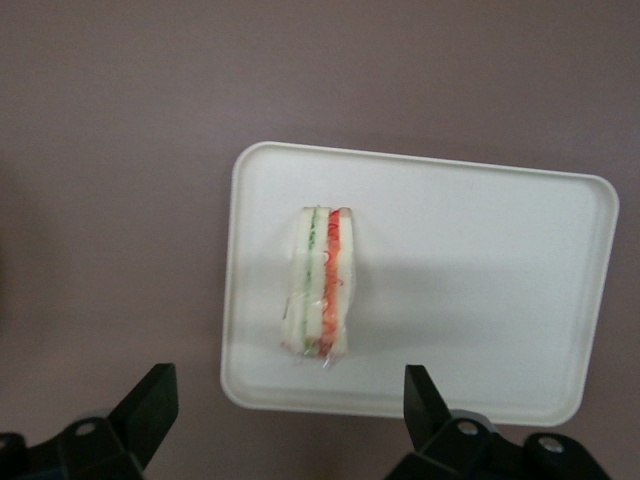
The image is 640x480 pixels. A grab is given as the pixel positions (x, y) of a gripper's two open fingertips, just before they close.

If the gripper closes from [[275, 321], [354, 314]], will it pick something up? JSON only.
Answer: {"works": true}

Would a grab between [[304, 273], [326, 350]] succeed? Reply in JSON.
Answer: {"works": false, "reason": "slips"}

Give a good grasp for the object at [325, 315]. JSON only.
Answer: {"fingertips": [[264, 305], [367, 312]]}

